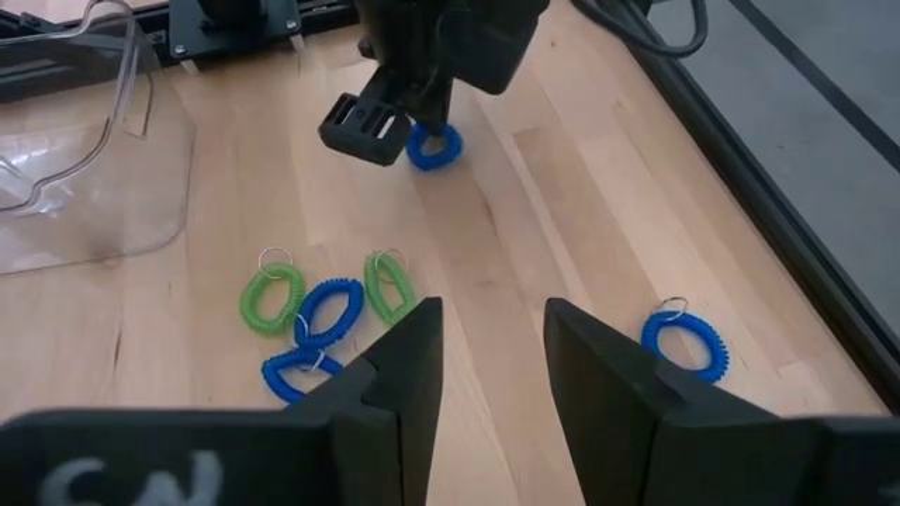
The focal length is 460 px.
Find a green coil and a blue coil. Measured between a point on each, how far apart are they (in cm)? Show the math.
Green coil: pixel (279, 271), depth ≈ 34.3 cm
Blue coil: pixel (667, 318), depth ≈ 31.7 cm
Offset in the image plane ≈ 28.0 cm
Depth offset = 34.3 − 31.7 = 2.6 cm
Distance = √(offset in the image plane² + depth offset²) = √(28.0² + 2.6²) = 28.1 cm
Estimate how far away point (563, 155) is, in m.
0.399
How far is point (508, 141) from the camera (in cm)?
40.8
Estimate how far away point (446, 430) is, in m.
0.292
